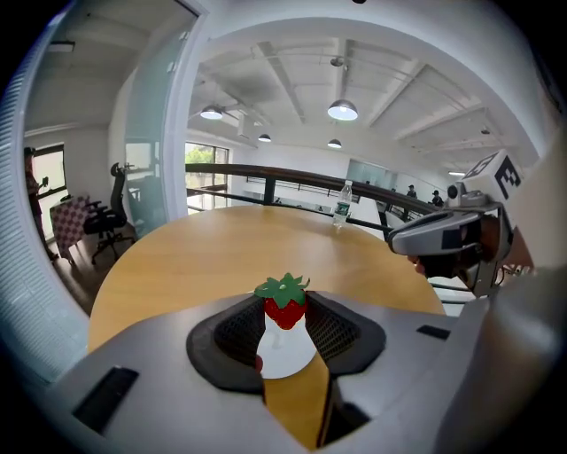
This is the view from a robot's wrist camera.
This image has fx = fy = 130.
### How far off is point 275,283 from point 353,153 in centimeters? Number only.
667

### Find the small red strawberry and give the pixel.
285,304

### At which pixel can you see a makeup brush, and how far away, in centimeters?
Not in view

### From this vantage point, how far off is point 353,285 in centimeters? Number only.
29

